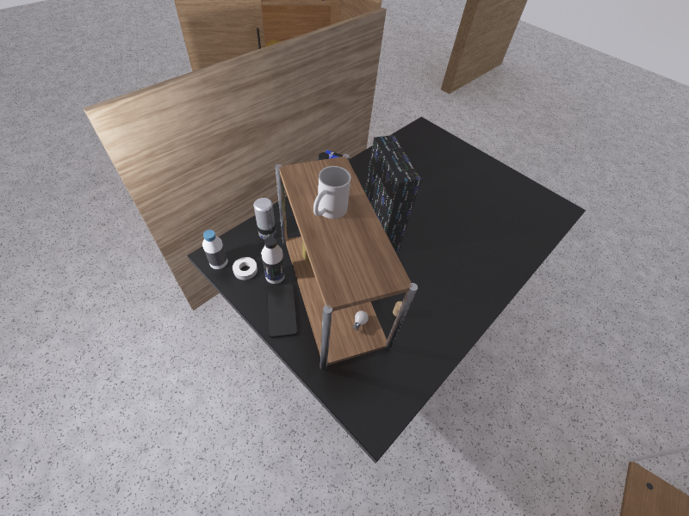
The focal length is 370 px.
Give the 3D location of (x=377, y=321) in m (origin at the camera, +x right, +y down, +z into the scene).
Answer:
(0.088, 0.168, 0.974)

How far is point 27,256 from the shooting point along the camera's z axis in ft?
6.100

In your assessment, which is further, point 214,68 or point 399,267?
point 214,68

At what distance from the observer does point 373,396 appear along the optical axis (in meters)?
0.870

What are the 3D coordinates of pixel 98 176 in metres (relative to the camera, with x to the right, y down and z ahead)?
(-1.501, -0.497, 2.234)

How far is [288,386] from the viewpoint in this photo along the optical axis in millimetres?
1568

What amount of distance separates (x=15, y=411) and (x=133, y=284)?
652mm

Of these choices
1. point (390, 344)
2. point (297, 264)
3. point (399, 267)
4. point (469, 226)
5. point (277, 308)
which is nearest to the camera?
point (399, 267)

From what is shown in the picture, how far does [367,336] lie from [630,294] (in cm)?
183.2

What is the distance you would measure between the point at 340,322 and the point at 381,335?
0.111 metres

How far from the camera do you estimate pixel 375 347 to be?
930mm

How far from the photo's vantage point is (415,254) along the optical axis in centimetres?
113.7

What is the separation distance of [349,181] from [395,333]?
0.370m

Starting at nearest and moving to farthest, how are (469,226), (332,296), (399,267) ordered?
(332,296) < (399,267) < (469,226)

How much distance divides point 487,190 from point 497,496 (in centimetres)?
115.2

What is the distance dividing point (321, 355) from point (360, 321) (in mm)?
154

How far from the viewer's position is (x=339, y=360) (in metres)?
0.910

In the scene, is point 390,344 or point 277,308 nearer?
point 390,344

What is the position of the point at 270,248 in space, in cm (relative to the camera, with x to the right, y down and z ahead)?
(-19.0, -2.3, 93.2)

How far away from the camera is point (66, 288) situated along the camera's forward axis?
69.64 inches

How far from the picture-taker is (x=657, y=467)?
4.867 ft

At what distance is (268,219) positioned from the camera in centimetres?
105.8

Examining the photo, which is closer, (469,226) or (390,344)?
(390,344)
